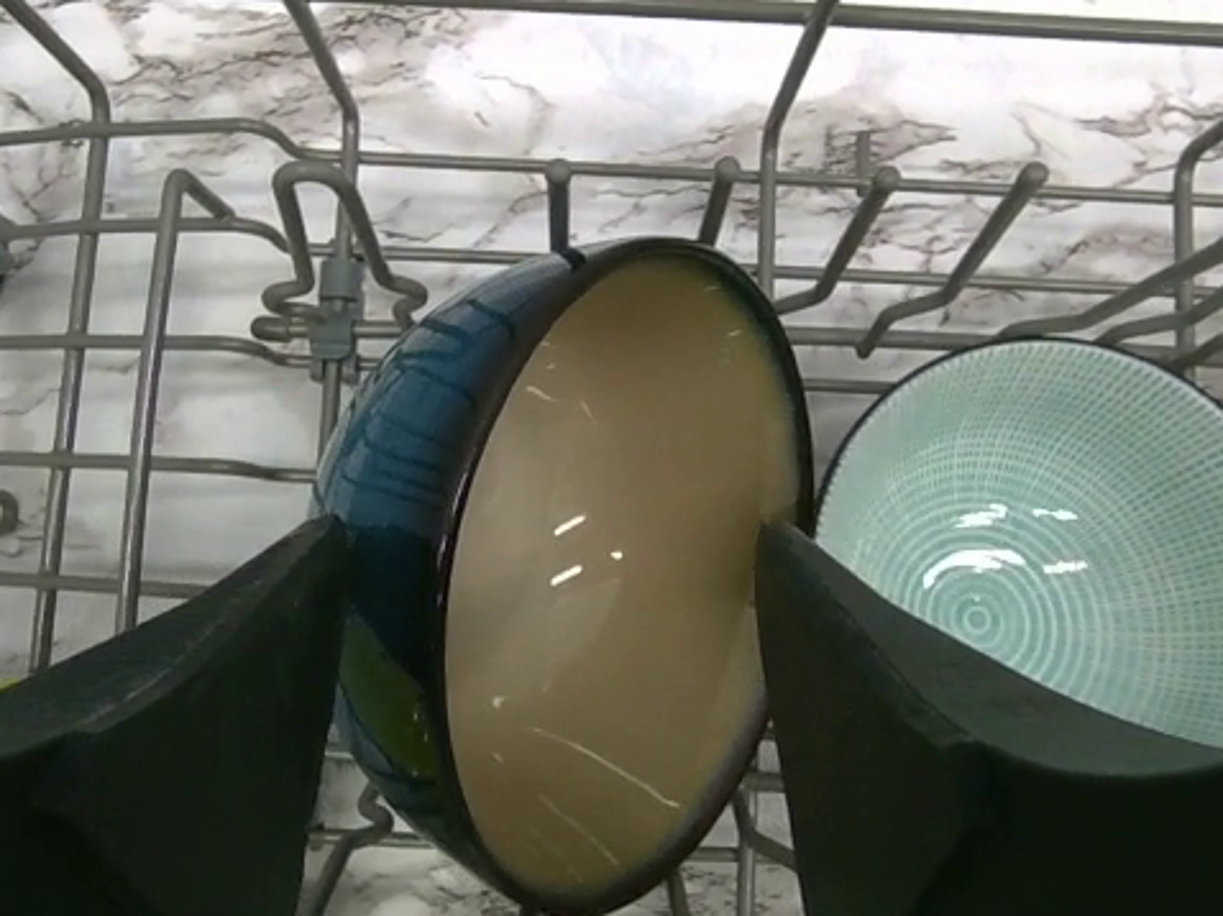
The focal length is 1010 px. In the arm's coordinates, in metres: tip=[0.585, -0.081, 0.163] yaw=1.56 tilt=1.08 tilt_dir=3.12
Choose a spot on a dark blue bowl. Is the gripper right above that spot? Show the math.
Dark blue bowl: at (646, 433)
Going straight down, the gripper lands at: (560, 585)
Offset right in the picture ≈ 0.018 m
Offset up in the picture ≈ 0.028 m
Picture right, in the arm's axes = (cos(yaw), sin(yaw)) = (cos(1.56), sin(1.56)) = (0.011, 1.000)
Picture up, in the arm's axes = (-sin(yaw), cos(yaw)) = (-1.000, 0.011)
Move = offset right × picture right + offset up × picture up = 0.018 × (0.011, 1.000) + 0.028 × (-1.000, 0.011) = (-0.028, 0.018) m
New position = tip + move = (0.585, -0.081) + (-0.028, 0.018) = (0.557, -0.063) m
Length of the move = √((-0.028)² + 0.018²) = 0.033 m
Lined up (within 0.02 m)? 0.033 ≥ 0.02, so no
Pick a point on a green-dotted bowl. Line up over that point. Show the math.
Green-dotted bowl: at (1047, 497)
Going straight down, the gripper lands at: (560, 585)
Offset right in the picture ≈ 0.121 m
Offset up in the picture ≈ 0.020 m
Picture right, in the arm's axes = (cos(yaw), sin(yaw)) = (cos(1.56), sin(1.56)) = (0.011, 1.000)
Picture up, in the arm's axes = (-sin(yaw), cos(yaw)) = (-1.000, 0.011)
Move = offset right × picture right + offset up × picture up = 0.121 × (0.011, 1.000) + 0.020 × (-1.000, 0.011) = (-0.019, 0.121) m
New position = tip + move = (0.585, -0.081) + (-0.019, 0.121) = (0.566, 0.040) m
Length of the move = √((-0.019)² + 0.121²) = 0.122 m
Lined up before moving (within 0.02 m)? 0.122 ≥ 0.02, so no
